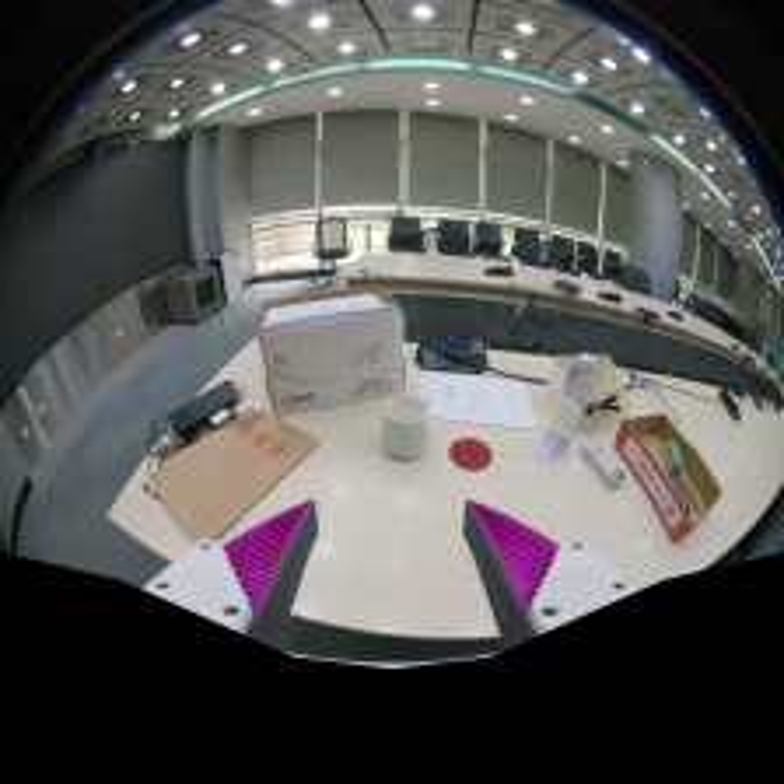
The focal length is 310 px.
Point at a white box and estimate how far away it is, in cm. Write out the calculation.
Location: (330, 351)
Endpoints: (265, 360), (400, 338)
Apparent size = √((400 - 265)² + (360 - 338)²) = 137 px
Actual size ≈ 29.7 cm
Distance from the camera = focal length × actual size / apparent size = 310 × 29.7 / 137 = 67.2 cm
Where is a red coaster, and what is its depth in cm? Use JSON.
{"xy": [474, 453], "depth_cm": 60.6}
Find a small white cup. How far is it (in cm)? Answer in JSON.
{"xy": [407, 425], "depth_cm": 54.0}
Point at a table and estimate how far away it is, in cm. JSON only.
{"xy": [369, 526], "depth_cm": 46.8}
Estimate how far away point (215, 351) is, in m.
2.704
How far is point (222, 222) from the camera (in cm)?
342.9
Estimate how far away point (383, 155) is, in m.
3.856
